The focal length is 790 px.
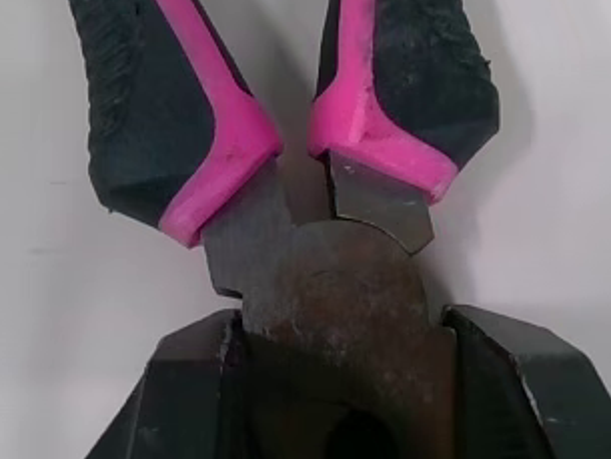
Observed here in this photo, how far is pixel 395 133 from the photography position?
0.307 ft

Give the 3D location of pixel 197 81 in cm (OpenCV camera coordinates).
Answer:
(-1.3, -1.7, 9.2)

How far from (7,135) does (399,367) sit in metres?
0.064

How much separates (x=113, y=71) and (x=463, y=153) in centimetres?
4.3

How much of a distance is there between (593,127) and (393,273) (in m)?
0.040

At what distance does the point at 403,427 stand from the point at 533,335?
0.058ft

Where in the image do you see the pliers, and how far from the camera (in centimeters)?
(345, 371), 8.7 centimeters

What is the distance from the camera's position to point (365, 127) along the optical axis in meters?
0.093

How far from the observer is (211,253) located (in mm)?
93

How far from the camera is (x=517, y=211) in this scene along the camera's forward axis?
0.107 metres

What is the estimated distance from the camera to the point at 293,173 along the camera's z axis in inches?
4.25

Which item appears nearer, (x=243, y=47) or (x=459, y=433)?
(x=459, y=433)

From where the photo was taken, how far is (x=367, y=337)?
0.289 feet

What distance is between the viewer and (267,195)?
0.305 ft

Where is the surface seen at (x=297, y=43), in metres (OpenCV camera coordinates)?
(-0.001, -0.026, 0.112)

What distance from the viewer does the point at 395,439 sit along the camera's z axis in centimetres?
8.7

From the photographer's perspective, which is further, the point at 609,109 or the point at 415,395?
the point at 609,109
